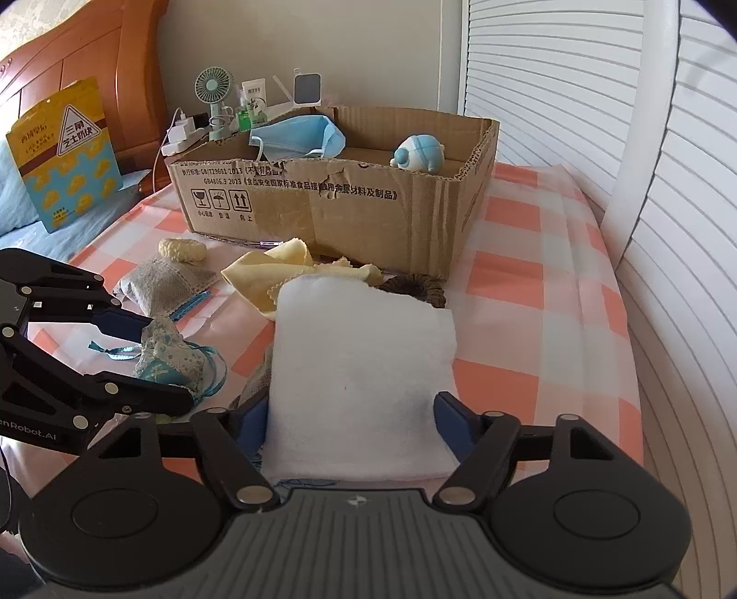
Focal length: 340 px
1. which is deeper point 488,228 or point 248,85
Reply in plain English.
Of point 488,228 and point 248,85, the one with the larger depth is point 248,85.
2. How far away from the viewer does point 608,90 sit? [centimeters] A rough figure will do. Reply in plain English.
Point 608,90 has a depth from the camera of 27 cm.
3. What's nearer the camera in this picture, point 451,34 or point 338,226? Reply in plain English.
Of point 451,34 and point 338,226, the shallower in depth is point 338,226.
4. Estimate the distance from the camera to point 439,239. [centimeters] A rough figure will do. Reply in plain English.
The distance between the camera and point 439,239 comes out to 20 cm.
